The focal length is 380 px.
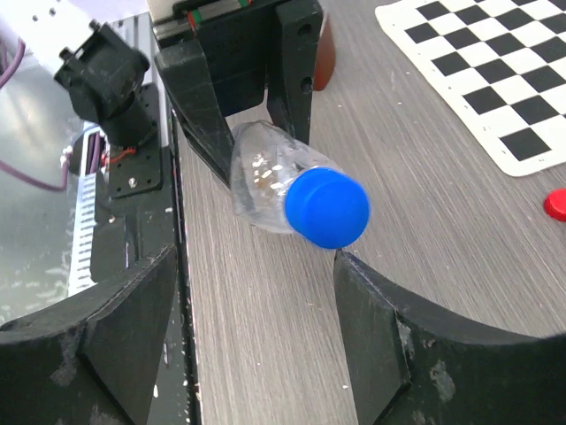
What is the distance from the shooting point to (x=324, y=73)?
19.74 inches

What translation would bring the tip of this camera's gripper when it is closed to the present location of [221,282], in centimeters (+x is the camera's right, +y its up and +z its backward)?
(-5.2, -5.5, -24.3)

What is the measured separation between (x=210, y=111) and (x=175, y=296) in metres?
0.250

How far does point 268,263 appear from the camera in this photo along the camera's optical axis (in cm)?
39.6

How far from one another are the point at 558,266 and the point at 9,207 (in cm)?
62.8

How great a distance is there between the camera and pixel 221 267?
0.401 metres

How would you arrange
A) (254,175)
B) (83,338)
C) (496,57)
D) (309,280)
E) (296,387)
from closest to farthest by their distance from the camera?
1. (83,338)
2. (254,175)
3. (296,387)
4. (309,280)
5. (496,57)

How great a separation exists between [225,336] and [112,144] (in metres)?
0.299

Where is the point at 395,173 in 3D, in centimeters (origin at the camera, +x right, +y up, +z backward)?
(12.4, 4.3, -42.9)

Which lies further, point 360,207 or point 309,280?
point 309,280

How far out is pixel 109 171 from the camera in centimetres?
48.4

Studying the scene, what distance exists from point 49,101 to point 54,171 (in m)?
0.161

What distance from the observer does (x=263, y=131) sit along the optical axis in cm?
19.9

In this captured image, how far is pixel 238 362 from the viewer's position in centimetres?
34.9

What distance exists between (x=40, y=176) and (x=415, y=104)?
19.91 inches

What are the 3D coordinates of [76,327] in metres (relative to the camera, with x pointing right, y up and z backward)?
(-0.039, -0.022, -0.070)

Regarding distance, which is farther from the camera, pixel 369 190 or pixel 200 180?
pixel 200 180

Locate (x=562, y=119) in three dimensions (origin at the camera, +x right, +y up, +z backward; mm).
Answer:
(304, 101, -432)

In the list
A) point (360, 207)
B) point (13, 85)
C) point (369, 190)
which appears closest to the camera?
point (360, 207)

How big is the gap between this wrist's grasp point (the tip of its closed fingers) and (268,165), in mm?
50

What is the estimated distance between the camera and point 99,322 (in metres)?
0.078

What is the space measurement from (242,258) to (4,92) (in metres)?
0.555

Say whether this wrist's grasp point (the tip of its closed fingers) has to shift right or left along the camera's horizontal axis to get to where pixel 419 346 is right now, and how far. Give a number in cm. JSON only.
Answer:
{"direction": "right", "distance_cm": 3.6}

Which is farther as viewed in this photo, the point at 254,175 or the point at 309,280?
the point at 309,280

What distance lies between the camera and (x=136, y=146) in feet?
1.613

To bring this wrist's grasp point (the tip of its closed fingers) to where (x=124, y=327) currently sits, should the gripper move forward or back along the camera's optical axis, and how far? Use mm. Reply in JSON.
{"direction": "back", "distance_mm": 56}

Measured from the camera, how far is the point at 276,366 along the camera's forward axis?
343mm
